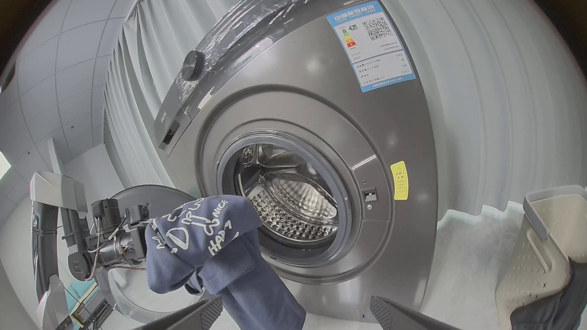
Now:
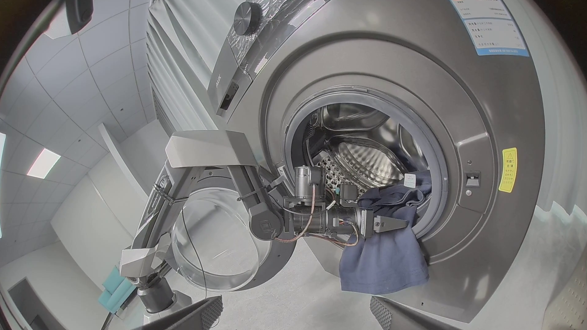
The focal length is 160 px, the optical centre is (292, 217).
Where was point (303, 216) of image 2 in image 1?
moved
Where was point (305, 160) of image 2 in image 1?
[237, 194]
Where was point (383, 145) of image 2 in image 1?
[310, 179]
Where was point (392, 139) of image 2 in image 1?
[315, 172]
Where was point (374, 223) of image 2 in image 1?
moved
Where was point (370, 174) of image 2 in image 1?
[303, 206]
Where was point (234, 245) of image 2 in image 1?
hidden
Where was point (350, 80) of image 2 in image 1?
[265, 125]
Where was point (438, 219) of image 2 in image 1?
[350, 234]
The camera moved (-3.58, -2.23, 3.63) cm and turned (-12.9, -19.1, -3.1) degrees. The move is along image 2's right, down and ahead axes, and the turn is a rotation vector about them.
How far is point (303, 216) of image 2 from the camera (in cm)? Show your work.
Same point in image 1: it moved, so can't triangulate
Depth ≈ 27.4 cm
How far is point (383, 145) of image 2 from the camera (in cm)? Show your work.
Same point in image 1: (310, 179)
Lens distortion: too large to triangulate
Depth ≈ 43.3 cm
